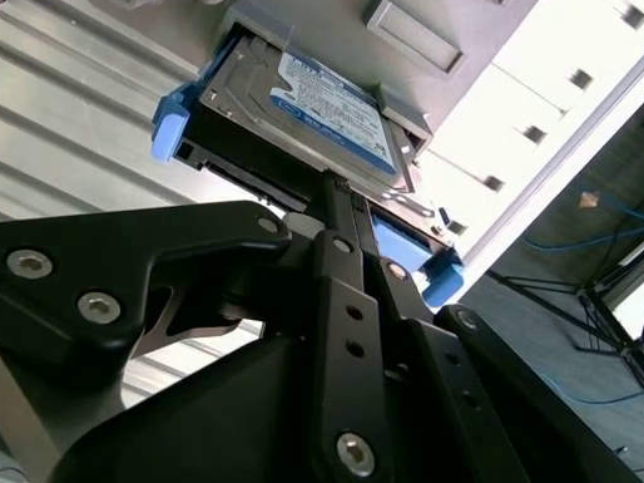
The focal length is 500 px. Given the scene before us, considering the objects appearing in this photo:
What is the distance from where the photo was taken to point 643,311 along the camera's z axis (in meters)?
1.27

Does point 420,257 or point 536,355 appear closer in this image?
point 420,257

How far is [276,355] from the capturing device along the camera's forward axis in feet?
0.27

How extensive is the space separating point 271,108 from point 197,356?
0.30 metres

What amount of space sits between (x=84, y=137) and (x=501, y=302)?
4.340 feet

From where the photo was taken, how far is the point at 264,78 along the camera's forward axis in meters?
0.20

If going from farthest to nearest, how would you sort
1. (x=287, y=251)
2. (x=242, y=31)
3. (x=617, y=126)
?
(x=617, y=126) → (x=242, y=31) → (x=287, y=251)

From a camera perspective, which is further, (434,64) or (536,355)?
(536,355)

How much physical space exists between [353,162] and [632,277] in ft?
4.28

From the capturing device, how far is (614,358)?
154.0 cm

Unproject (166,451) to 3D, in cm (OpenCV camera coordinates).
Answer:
(-1.9, 2.5, 5.9)

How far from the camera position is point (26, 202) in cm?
34.0

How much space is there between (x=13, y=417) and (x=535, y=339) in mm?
1605

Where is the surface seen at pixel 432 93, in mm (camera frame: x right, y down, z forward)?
(66, -88, 297)

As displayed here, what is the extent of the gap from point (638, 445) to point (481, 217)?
6.207 feet

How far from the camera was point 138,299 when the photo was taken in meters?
0.07

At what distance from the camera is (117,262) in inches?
3.13

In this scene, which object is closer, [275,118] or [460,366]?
[460,366]

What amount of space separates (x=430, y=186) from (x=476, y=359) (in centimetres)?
24.4

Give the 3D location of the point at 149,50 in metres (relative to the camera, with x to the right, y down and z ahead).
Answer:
(-0.102, -0.113, 0.289)

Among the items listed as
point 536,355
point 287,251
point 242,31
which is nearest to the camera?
point 287,251

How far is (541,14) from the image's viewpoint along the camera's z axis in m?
0.28

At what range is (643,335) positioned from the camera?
3.501ft
